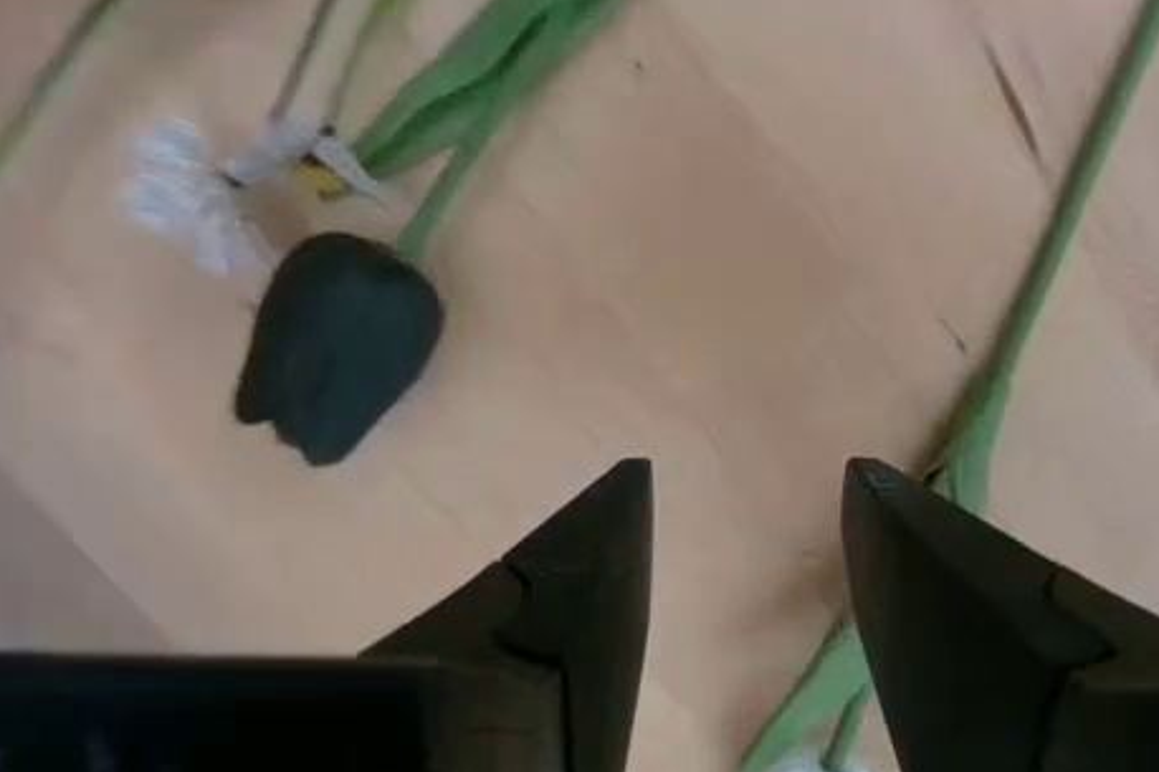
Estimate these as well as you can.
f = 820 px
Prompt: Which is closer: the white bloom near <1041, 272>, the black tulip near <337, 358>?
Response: black tulip

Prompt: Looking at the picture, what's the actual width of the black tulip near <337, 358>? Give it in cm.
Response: 3.2

